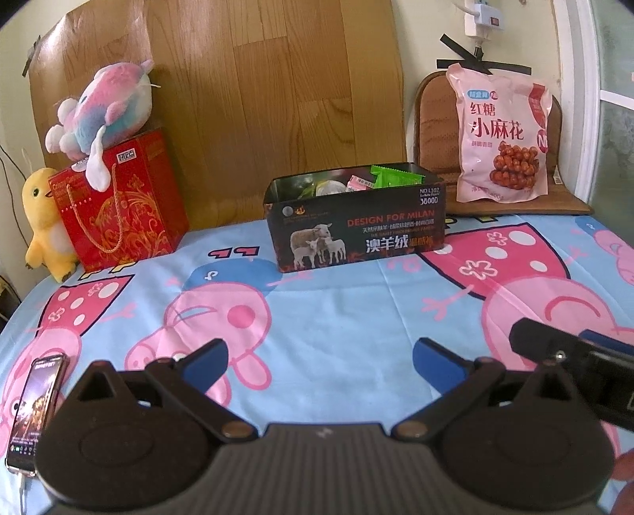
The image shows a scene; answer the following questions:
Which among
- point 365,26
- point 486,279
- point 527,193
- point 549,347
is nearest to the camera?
point 549,347

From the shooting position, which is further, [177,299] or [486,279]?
[177,299]

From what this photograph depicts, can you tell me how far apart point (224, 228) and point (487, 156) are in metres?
0.450

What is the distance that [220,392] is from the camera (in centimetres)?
20.8

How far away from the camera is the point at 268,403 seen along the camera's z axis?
0.648 feet

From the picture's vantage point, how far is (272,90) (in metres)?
0.401

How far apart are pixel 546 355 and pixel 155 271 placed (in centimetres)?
44.3

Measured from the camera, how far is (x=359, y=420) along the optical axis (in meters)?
0.180

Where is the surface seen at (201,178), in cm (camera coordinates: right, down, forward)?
(-21.8, -16.6, 47.4)

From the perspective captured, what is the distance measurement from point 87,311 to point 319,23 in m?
0.548

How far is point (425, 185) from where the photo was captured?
0.966ft

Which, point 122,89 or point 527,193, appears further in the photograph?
point 527,193

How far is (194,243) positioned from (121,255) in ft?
0.452

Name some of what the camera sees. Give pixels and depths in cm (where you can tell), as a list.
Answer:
- wooden board (258,99): 40.9 cm
- red gift bag (119,202): 36.7 cm
- plush toy (103,107): 26.7 cm
- Peppa Pig sheet (357,309): 27.1 cm
- yellow chick (44,222)
- large pink snack bag (501,135): 36.7 cm

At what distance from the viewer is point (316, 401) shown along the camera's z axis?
19.6 centimetres

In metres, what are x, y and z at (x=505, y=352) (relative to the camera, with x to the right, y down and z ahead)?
(0.148, 0.065, 0.201)

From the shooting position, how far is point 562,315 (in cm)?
21.6

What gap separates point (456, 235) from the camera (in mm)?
361
